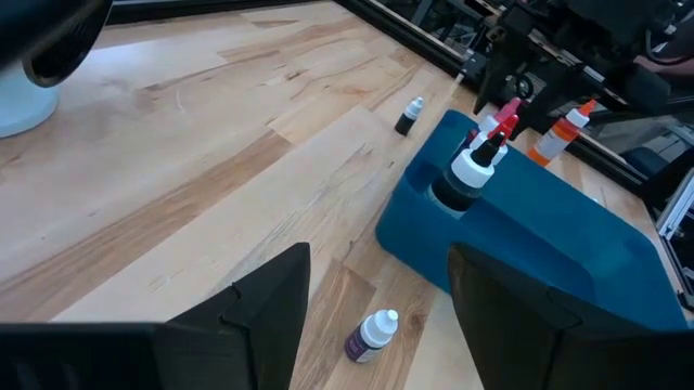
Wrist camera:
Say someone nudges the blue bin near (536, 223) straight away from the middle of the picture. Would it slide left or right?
right
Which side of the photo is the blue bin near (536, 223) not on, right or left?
left
